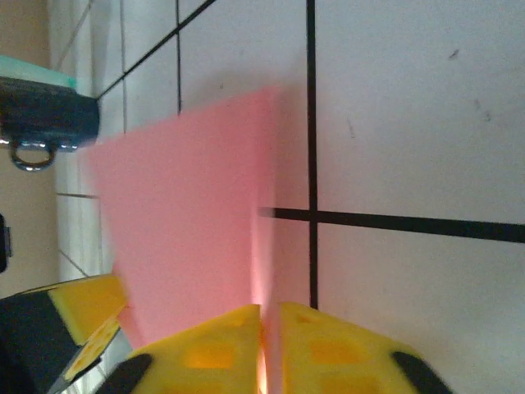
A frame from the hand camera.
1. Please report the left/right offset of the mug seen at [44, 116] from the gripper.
Approximately 19.7 cm to the left.
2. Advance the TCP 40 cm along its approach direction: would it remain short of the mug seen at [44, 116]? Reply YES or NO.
NO
